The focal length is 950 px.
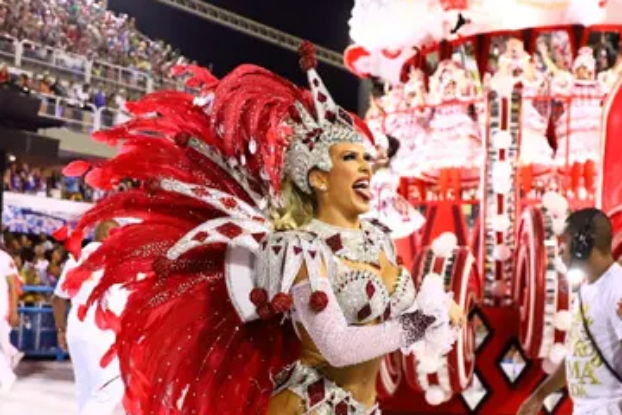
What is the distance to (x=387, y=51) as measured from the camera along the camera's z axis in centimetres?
1090

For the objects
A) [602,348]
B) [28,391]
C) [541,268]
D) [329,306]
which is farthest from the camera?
[28,391]

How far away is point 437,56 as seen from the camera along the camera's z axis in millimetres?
10483

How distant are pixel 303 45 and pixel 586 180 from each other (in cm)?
687

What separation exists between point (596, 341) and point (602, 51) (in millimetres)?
6259

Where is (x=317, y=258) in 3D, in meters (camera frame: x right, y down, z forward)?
(0.02, 0.15, 2.79)

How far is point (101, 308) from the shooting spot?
3.37 m

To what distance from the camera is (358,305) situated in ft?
9.26

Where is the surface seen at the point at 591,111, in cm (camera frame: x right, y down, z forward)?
(278, -94, 946)

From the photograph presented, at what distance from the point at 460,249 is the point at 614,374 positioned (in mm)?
4938

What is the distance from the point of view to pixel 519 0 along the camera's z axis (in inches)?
366

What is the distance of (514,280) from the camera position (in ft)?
29.4

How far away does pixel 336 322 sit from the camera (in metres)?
2.72

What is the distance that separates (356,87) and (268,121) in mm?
35885

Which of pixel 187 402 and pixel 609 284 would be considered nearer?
pixel 187 402

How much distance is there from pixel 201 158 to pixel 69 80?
78.9ft

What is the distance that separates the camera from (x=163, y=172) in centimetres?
320

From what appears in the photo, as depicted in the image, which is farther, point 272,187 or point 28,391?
point 28,391

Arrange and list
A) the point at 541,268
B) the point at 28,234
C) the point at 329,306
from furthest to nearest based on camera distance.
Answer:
1. the point at 28,234
2. the point at 541,268
3. the point at 329,306

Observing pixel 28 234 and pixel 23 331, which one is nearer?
pixel 23 331

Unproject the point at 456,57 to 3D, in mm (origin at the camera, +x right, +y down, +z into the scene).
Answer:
(1541, -1564, 10138)

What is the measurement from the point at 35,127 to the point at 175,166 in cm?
1314

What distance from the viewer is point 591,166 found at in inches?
370
